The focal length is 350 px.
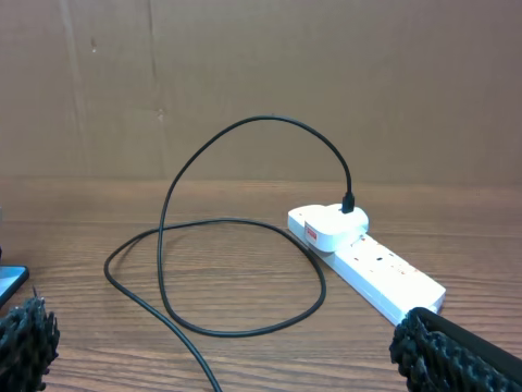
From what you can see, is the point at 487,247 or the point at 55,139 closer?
the point at 487,247

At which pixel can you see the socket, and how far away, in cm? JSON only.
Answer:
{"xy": [379, 274], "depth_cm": 36.6}

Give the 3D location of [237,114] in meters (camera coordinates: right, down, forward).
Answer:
(-0.040, -0.136, 0.591)

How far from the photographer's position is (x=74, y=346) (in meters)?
0.300

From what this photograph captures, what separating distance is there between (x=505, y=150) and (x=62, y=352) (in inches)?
27.37

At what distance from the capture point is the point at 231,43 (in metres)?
0.546

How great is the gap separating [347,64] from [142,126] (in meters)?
0.352

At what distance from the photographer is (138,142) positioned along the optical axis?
2.009 ft

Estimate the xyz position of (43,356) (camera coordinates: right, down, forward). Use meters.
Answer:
(-0.055, 0.041, 0.084)

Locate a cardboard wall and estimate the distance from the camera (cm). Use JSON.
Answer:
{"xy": [324, 76], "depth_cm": 56.6}

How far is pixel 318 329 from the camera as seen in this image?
33.1 centimetres

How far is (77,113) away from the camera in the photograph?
589 mm

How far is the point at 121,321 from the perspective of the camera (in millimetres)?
329

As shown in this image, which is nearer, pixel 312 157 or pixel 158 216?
pixel 158 216

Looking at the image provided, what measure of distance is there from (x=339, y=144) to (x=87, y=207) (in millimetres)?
424

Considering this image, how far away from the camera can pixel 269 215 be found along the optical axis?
0.521 meters

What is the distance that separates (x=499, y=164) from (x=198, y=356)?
0.599 metres

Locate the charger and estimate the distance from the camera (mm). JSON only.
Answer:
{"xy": [216, 219], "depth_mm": 503}

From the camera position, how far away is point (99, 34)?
53.8 cm

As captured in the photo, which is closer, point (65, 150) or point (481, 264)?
point (481, 264)
